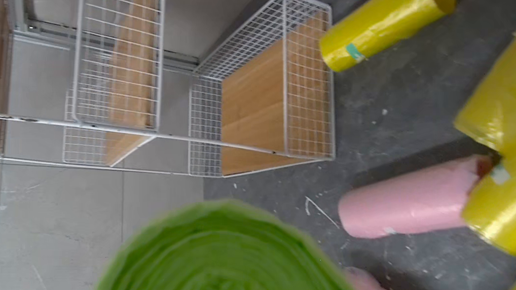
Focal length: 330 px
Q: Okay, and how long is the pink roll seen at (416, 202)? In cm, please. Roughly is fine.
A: 12 centimeters
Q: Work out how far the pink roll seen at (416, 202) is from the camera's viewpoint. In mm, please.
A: 296 millimeters
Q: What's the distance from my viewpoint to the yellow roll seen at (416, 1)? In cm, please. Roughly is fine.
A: 31 centimeters
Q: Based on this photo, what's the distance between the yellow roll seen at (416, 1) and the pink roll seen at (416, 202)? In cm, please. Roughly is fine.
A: 17 centimeters
